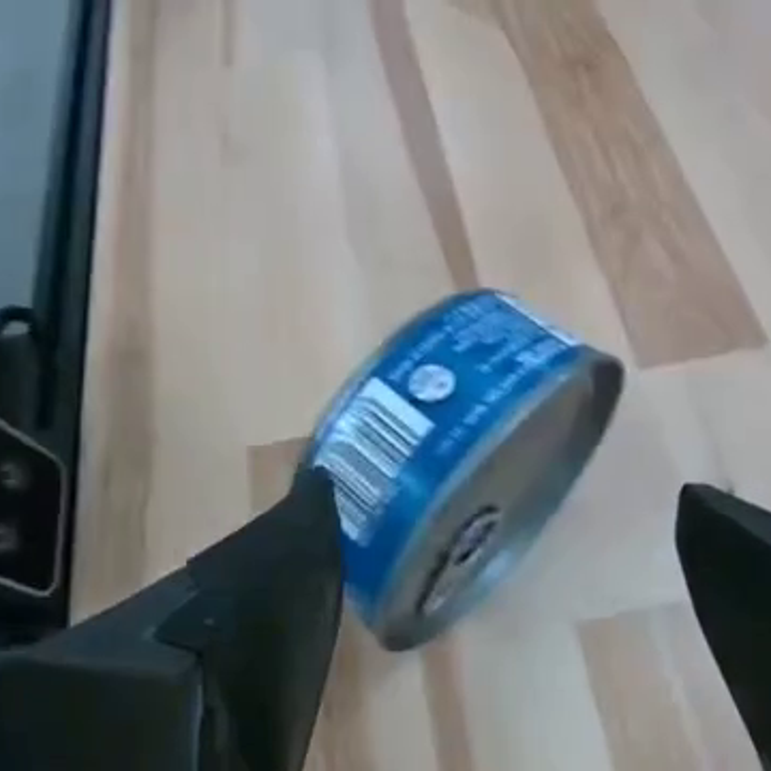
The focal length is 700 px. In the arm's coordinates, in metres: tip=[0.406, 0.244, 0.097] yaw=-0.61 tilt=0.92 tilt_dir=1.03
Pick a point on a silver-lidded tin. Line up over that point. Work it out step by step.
Silver-lidded tin: at (459, 429)
Going straight down, the gripper lands at: (524, 640)
Error right in the picture ≈ -0.010 m
Error up in the picture ≈ 0.020 m
Picture right, in the arm's axes = (cos(yaw), sin(yaw)) = (cos(-0.61), sin(-0.61)) = (0.820, -0.573)
Picture up, in the arm's axes = (-sin(yaw), cos(yaw)) = (0.573, 0.820)
Move = error right · picture right + error up · picture up = -0.010 · (0.820, -0.573) + 0.020 · (0.573, 0.820) = (0.003, 0.022) m
New position = tip + move = (0.406, 0.244) + (0.003, 0.022) = (0.409, 0.266) m
Length of the move = √(0.003² + 0.022²) = 0.022 m
Lined up to begin with (within 0.02 m)? 0.022 ≥ 0.02, so no
